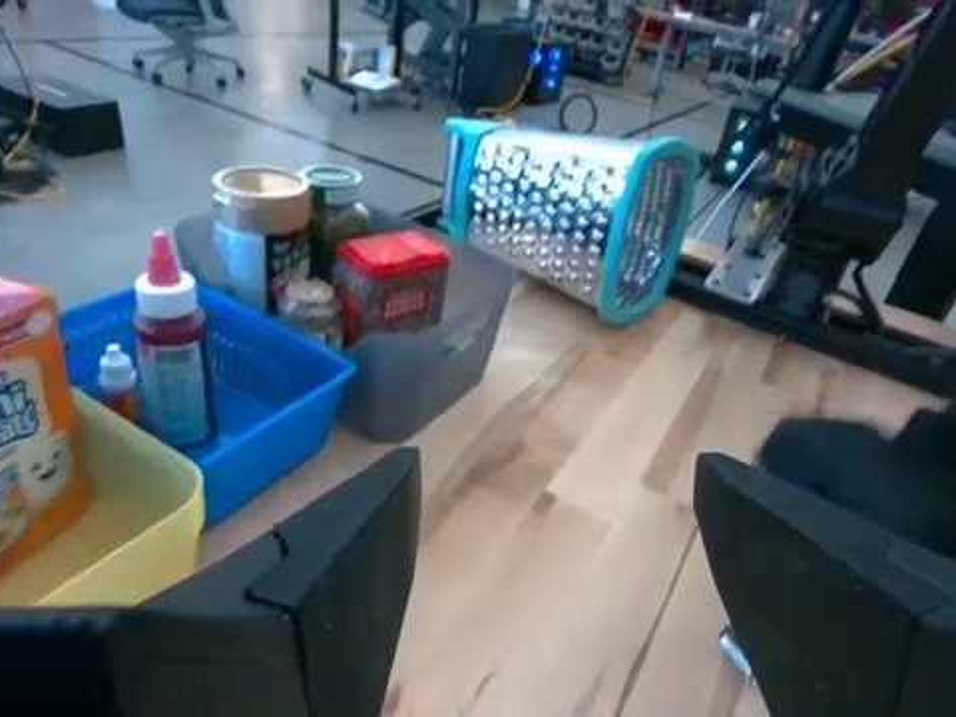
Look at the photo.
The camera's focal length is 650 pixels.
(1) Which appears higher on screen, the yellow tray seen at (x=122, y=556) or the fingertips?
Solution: In the camera image, the fingertips appear higher than the yellow tray seen at (x=122, y=556).
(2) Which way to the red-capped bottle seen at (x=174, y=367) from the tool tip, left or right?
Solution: Hmm, left.
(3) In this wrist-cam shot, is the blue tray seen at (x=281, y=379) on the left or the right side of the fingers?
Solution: Should be left.
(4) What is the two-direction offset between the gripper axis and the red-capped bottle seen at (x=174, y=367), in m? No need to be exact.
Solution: Move 0.18 m left and 0.06 m down.
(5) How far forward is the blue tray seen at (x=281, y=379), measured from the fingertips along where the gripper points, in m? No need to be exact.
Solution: 0.26 m along the approach axis.
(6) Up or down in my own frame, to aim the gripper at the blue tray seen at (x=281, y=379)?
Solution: Move down.
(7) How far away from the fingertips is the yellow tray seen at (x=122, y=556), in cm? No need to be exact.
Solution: My estimate: 19 cm.
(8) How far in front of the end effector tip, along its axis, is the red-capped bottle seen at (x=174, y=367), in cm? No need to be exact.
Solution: 21 cm forward.
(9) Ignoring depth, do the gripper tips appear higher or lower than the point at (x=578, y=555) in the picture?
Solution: The gripper tips are higher in the picture.
